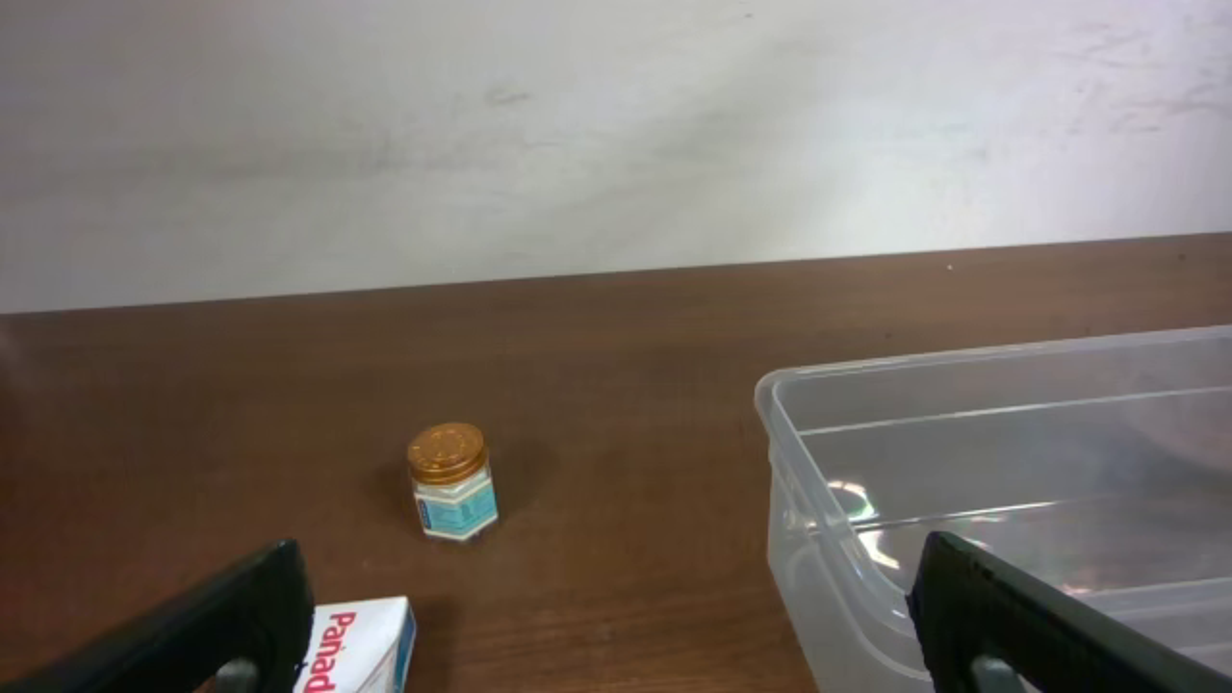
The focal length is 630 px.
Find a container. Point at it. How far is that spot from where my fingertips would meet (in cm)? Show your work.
Where the fingertips would meet: at (611, 569), depth ≈ 9.5 cm
Container: at (447, 453), depth ≈ 30.8 cm
Ahead = object depth - fingertip depth = 30.8 - 9.5 = 21.3 cm
Right of the fingertips ≈ -8.3 cm
Down from the fingertips ≈ 1.8 cm
Total distance = √(ahead² + right² + down²) = √(21.3² + (-8.3)² + 1.8²) = 22.9 cm
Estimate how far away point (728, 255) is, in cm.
63.4
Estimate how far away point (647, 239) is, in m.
0.62
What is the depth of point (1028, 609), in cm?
7.0
